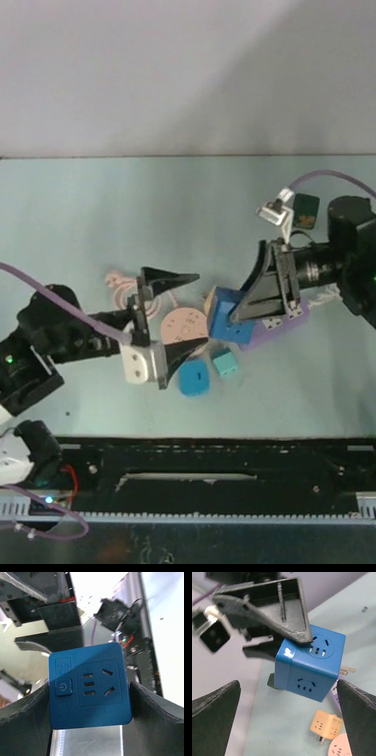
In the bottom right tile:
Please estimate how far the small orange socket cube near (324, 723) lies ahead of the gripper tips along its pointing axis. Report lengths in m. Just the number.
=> 0.062
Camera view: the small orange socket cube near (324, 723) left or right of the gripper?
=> right
